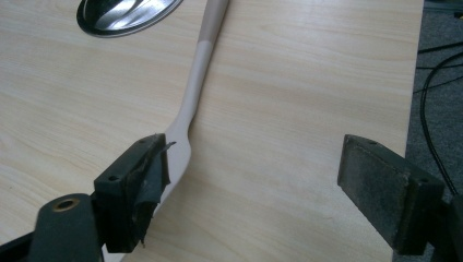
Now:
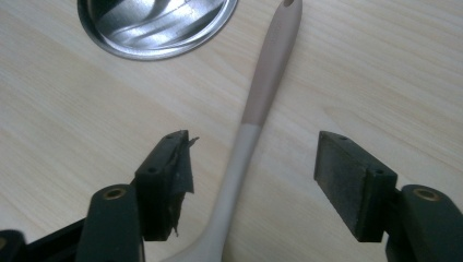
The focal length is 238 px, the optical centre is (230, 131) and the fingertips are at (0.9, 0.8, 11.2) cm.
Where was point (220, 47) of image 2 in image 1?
[180, 14]
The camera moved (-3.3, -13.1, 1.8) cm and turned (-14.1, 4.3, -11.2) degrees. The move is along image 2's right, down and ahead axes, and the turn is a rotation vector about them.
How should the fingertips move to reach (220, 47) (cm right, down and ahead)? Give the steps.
Match in image 1: (180, 14)
Lens distortion: small
With the camera's turn undone = (180, 14) rotated by (14.1, -4.3, 11.2) degrees = (185, -85)
Parallax in y = -85 − 47 = -132 px
Pixels from centre = -85 − 131 = -216 px
Depth = (focal length × move down − pixels from centre × move ahead) ÷ parallax = (238 × (-13.1) − (-216) × 1.8) ÷ (-132) = (-3117.8 − (-388.8)) ÷ (-132) = -2729 ÷ (-132) = 20.7 cm
Right of the camera = (x − centre x) × depth ÷ focal length = (220 − 230) × 20.7 ÷ 238 = -0.9 cm
Down from the camera = (y − centre y) × depth ÷ focal length = (47 − 131) × 20.7 ÷ 238 = -7.3 cm
Offset = (right, down, depth) − fingertips = (-0.9, -7.3, 20.7) − (0.9, 0.8, 11.2) = (-1.8, -8.1, 9.5) cm
Would closing now pinch that exact spot? no
